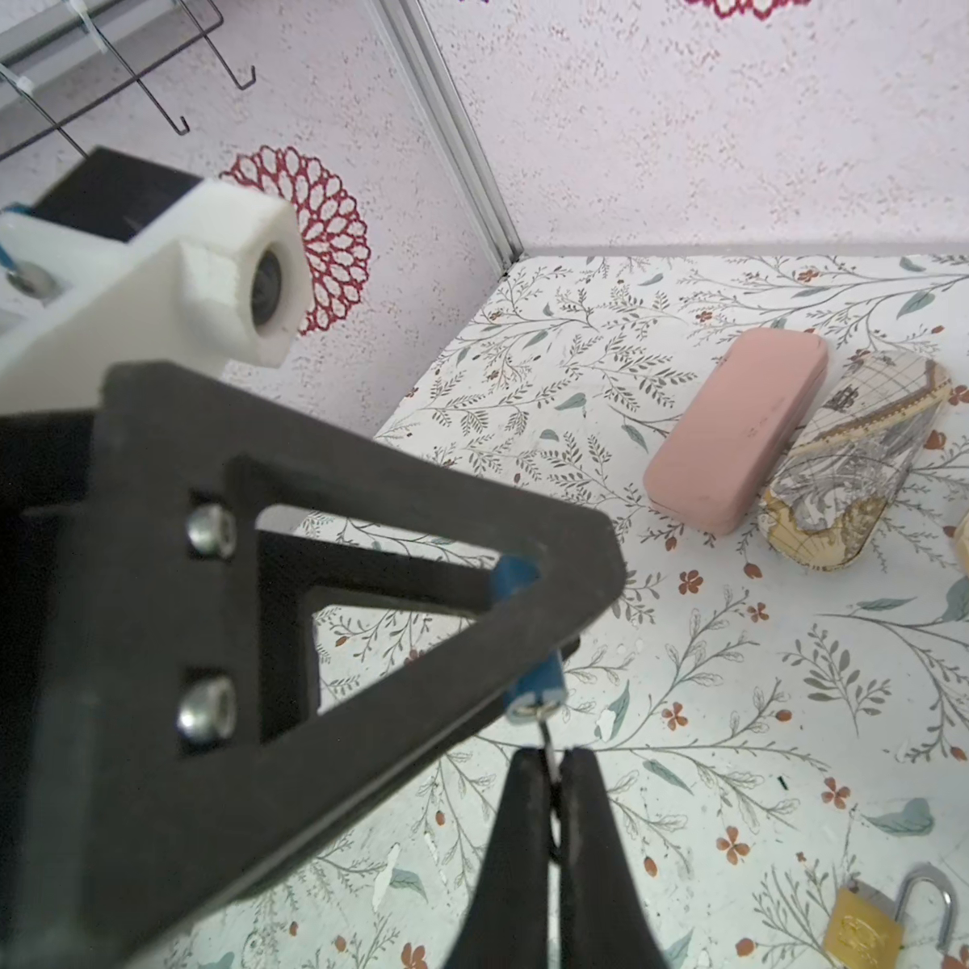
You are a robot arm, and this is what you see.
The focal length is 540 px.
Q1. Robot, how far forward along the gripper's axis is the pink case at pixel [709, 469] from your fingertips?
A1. It's 26.1 cm.

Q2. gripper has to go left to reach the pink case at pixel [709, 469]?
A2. no

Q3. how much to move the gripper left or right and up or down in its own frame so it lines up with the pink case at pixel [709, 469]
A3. You'd move 10.6 cm right and 7.4 cm down.

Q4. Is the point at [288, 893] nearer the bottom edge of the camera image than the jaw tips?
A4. Yes.

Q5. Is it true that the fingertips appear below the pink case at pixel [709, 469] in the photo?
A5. Yes.

